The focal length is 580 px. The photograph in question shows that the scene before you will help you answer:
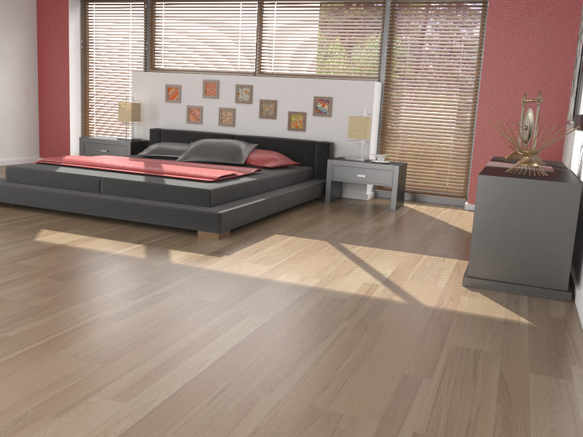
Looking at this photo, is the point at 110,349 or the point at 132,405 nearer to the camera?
the point at 132,405

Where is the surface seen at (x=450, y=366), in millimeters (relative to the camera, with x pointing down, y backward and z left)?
(540, -2112, -580)

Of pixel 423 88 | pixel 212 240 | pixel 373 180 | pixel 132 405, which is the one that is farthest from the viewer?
pixel 423 88

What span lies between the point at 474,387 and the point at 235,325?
968mm

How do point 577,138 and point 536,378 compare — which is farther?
point 577,138

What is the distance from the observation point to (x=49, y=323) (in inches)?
91.7

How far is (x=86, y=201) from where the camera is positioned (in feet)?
13.8

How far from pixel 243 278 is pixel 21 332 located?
3.72ft

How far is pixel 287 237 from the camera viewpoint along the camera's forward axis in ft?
13.3

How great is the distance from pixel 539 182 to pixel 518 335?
2.87 feet

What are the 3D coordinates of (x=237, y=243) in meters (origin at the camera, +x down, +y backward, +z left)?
(0.16, -3.80, 0.35)

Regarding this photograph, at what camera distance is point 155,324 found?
93.2 inches

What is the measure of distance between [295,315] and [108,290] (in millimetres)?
909

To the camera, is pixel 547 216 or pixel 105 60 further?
pixel 105 60

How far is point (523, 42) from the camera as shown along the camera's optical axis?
5.26 meters

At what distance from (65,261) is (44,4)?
526cm

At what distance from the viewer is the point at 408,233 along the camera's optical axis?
4.42 meters

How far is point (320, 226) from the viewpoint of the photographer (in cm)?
452

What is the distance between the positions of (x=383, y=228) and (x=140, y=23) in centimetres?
423

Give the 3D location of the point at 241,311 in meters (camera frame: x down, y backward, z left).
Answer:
(0.41, -2.57, 0.22)

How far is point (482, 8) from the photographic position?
5.55 metres

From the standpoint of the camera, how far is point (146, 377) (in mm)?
1925

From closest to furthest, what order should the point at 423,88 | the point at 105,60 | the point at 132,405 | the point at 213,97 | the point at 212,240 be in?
the point at 132,405 < the point at 212,240 < the point at 423,88 < the point at 213,97 < the point at 105,60
